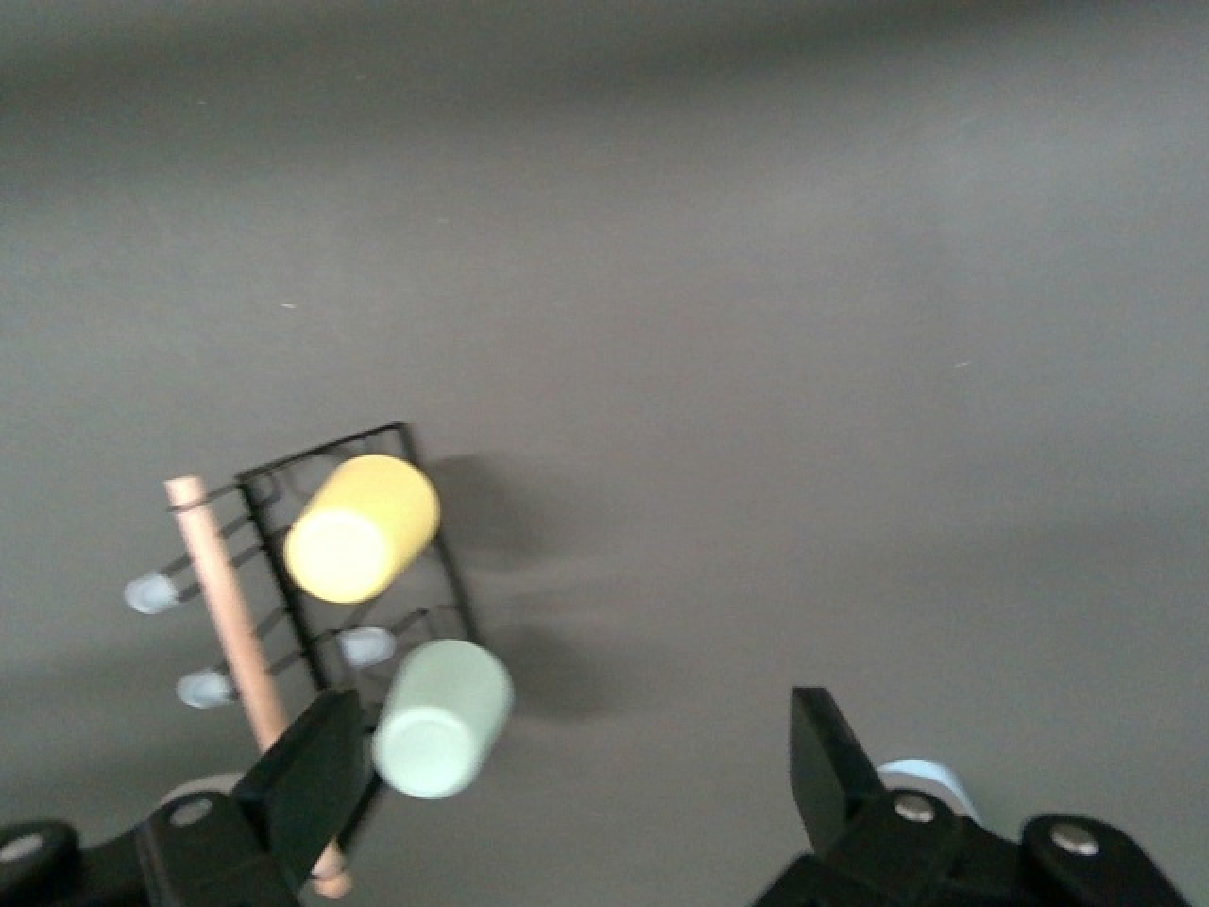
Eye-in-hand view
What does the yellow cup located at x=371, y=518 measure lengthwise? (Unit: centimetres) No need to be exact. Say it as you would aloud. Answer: ten centimetres
